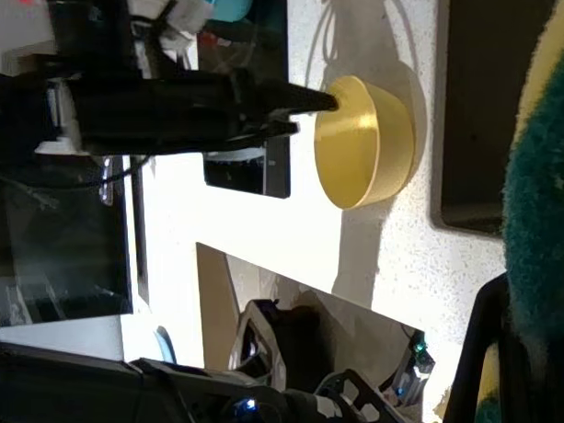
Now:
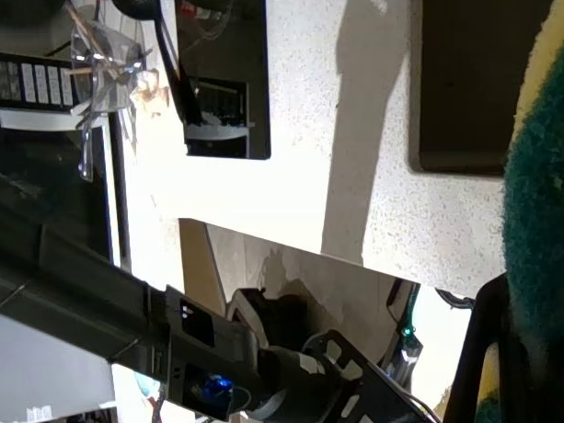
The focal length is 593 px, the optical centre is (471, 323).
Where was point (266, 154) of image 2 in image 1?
[284, 194]
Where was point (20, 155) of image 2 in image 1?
[44, 172]
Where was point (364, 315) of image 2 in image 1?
[377, 332]
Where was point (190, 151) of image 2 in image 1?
[209, 180]
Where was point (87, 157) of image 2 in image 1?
[107, 181]
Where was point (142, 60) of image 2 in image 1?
hidden
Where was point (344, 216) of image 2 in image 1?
[363, 262]
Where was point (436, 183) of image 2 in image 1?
[458, 241]
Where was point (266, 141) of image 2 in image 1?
[285, 181]
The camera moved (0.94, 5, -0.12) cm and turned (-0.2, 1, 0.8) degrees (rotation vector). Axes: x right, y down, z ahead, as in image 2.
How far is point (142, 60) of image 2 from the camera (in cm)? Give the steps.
Match in image 1: hidden, so can't triangulate
Estimated depth ≈ 101.6 cm
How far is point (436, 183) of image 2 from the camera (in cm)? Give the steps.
Match in image 1: (458, 241)
Lens distortion: small
Corrected for the turn = (458, 241) rotated by (0.2, -1, -0.8) degrees = (446, 239)
Shift in y = 239 − 183 = 56 px
Pixels from centre = 239 − 323 = -84 px
Depth = (focal length × move down − pixels from centre × move ahead) ÷ shift = (593 × 5 − (-84) × (-0.12)) ÷ 56 = (2965 − 10.08) ÷ 56 = 2954.92 ÷ 56 = 52.8 cm
